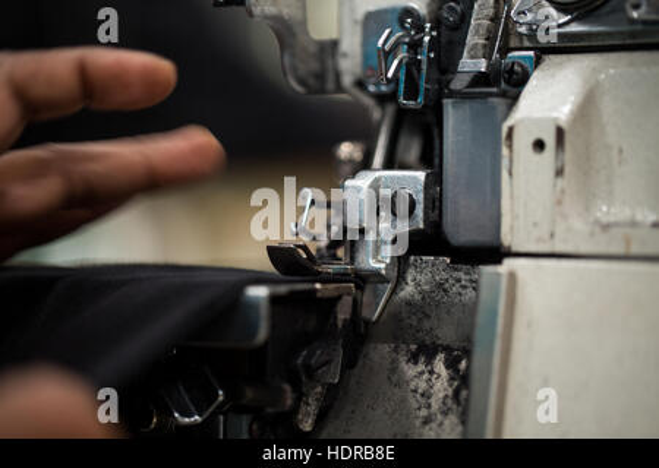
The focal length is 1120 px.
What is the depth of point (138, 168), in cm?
29.9
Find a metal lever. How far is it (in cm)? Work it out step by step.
Position in the image: (404, 60)
Opposite edges: (406, 31), (406, 107)
Size in pixels = 107 − 31 = 76 px
Real size ≈ 2.3 cm
Depth = focal length × real size ÷ size in pixels = 1120 × 2.3 ÷ 76 = 33.9 cm
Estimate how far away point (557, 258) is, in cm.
29.7
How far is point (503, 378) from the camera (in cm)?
29.6
